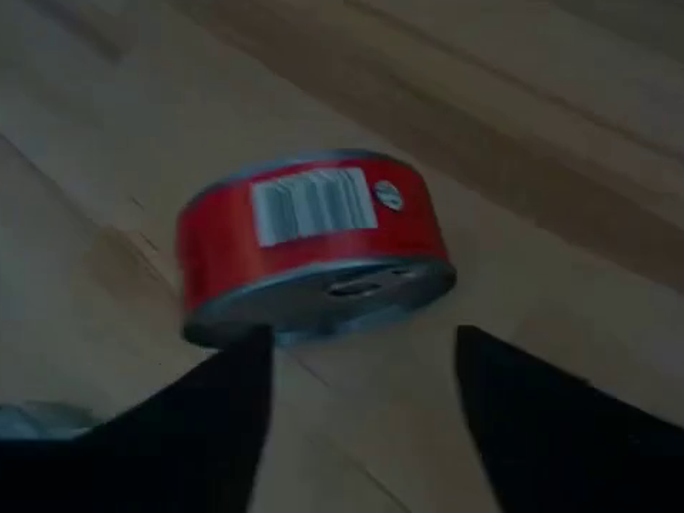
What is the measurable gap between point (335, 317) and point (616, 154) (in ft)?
0.405

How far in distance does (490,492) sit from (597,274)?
0.086 metres

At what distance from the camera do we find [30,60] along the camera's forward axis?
0.263m

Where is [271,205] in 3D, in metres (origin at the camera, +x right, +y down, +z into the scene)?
(-0.018, -0.013, 0.118)

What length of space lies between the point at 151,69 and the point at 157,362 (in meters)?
0.153

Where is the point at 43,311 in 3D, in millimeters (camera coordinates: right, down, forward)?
(-146, 27, 219)

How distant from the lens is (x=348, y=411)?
17.7 centimetres

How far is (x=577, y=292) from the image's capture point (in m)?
0.170

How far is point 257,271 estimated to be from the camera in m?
0.115

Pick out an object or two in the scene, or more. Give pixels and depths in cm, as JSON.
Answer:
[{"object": "red-labelled tin", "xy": [314, 245], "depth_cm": 11.5}]

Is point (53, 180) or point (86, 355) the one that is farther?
point (53, 180)

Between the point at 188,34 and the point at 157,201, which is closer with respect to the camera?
the point at 157,201

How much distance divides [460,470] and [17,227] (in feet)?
0.793

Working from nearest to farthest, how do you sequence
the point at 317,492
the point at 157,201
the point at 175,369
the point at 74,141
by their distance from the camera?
the point at 317,492 < the point at 175,369 < the point at 157,201 < the point at 74,141

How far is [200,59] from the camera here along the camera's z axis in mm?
235

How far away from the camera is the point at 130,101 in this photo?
0.782 ft

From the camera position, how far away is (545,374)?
0.252 feet

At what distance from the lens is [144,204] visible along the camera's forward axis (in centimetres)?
22.0
